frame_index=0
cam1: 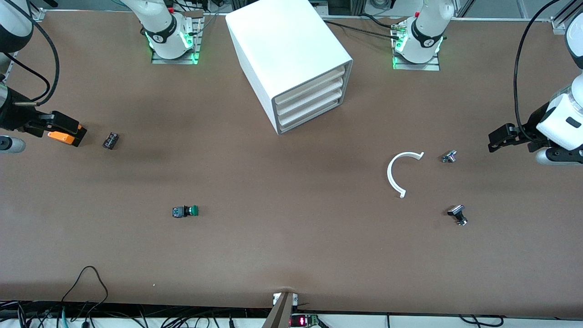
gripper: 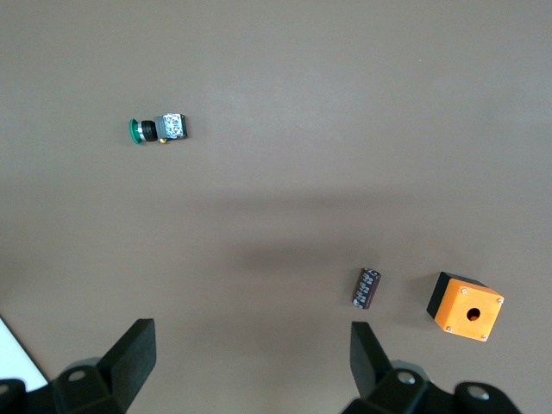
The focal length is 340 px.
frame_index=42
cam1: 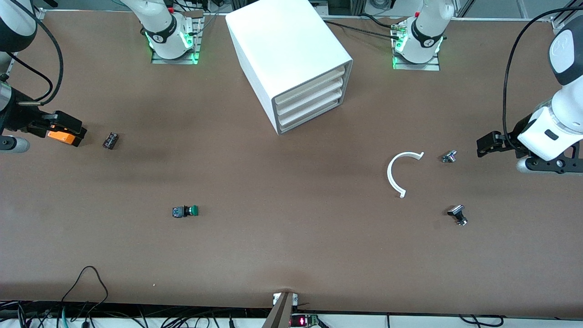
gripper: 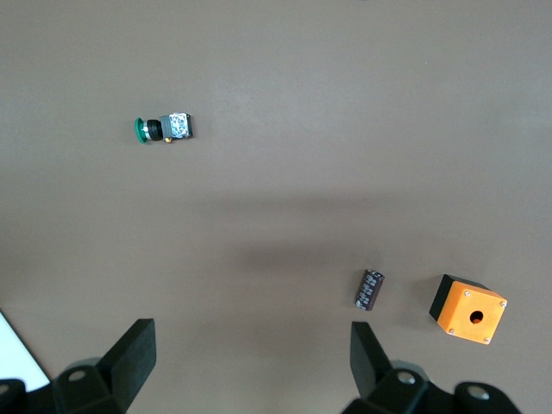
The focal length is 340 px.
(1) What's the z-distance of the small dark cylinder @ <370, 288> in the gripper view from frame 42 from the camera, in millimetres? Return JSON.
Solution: {"result_mm": 538}
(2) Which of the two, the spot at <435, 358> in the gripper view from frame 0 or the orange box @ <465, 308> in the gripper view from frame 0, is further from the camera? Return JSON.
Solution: {"result": "spot at <435, 358> in the gripper view from frame 0"}
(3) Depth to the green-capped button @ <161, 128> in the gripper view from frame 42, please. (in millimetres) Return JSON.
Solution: {"result_mm": 499}
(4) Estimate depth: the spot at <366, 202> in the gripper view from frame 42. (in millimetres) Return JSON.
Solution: {"result_mm": 539}
